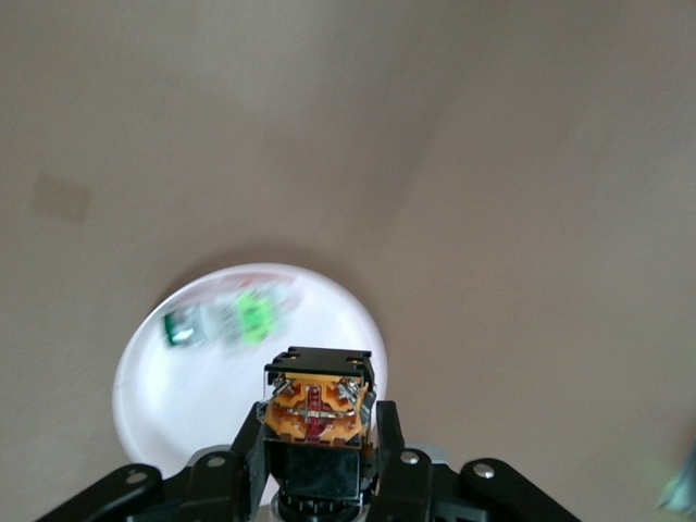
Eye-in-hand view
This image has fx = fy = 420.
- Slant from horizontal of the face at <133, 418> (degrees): 38°
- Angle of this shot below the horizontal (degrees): 72°
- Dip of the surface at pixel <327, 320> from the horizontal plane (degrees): 7°
